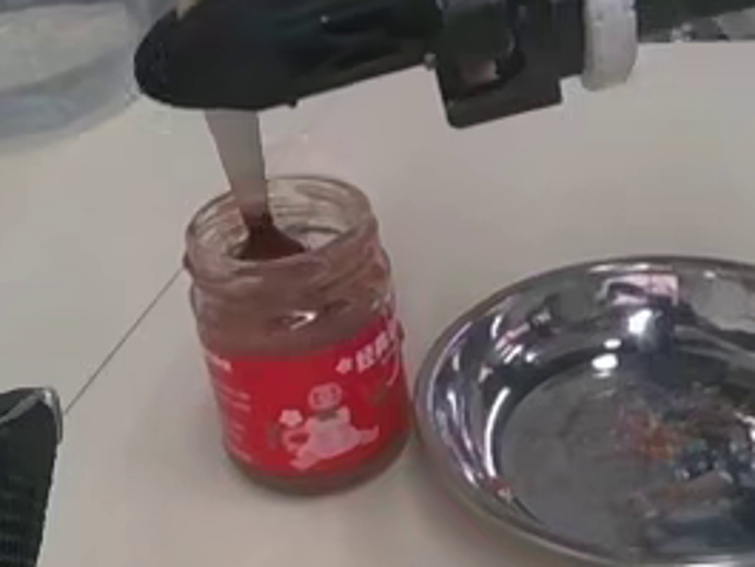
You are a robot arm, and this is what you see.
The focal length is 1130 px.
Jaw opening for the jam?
About 0.054 m.
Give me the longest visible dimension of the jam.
About 0.086 m.
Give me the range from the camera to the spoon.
About 0.303 m.
